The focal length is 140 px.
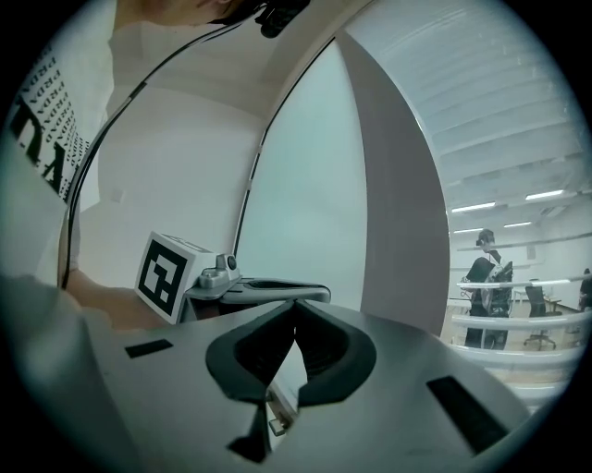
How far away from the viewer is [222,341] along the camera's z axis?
50 millimetres

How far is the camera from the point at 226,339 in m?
0.05

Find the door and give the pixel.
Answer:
(305, 185)

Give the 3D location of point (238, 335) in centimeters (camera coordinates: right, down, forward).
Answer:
(-2.8, 4.9, 5.5)

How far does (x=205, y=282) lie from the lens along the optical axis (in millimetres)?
109

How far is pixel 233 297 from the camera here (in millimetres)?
108

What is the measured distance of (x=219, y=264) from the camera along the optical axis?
0.14 m

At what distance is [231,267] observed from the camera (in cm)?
15.7

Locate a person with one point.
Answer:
(486, 286)

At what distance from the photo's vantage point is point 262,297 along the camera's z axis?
0.12m

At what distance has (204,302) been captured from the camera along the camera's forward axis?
0.332 ft

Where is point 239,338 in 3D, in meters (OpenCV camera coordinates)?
(-0.027, 0.049, 0.054)
